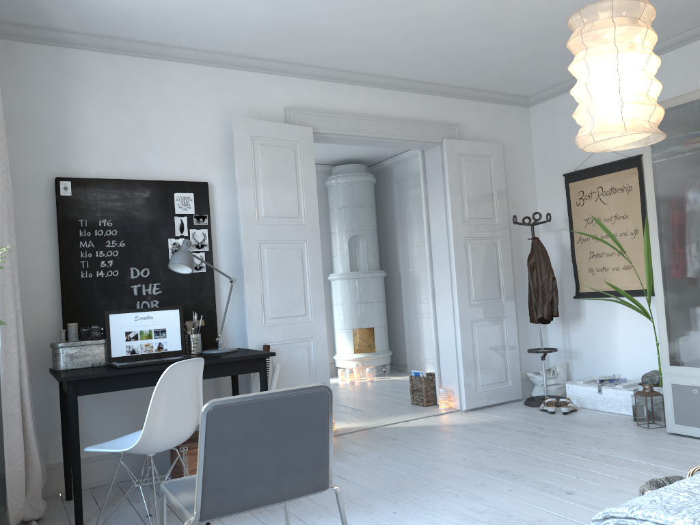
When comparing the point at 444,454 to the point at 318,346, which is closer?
the point at 444,454

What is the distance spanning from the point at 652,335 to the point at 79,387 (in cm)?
420

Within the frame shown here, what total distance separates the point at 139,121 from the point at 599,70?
9.54ft

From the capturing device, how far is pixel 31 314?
364cm

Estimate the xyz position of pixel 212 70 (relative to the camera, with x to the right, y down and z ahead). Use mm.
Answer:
(-978, -1440, 4302)

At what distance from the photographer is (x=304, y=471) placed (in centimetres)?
192

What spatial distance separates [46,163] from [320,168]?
182 inches

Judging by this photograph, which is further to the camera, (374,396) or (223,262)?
(374,396)

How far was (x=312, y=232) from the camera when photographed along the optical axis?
14.8ft

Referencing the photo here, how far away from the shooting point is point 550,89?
5.53 meters

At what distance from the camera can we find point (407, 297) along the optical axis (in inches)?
308

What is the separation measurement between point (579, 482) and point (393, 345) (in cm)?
513

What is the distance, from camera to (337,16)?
12.5 ft

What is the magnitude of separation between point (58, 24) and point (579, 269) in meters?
4.45

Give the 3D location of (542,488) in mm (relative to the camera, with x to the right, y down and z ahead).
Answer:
(995, 1110, 3133)

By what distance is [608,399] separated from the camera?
4761mm

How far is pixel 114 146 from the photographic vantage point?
155 inches

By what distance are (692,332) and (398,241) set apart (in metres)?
3.52

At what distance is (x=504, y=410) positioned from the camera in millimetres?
5111

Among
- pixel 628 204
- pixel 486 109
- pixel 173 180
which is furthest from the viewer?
pixel 486 109

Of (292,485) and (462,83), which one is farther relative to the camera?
(462,83)

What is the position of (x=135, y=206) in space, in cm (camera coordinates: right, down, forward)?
(-139, -44, 393)

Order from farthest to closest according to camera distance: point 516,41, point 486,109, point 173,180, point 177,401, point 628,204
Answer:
point 486,109 → point 628,204 → point 516,41 → point 173,180 → point 177,401
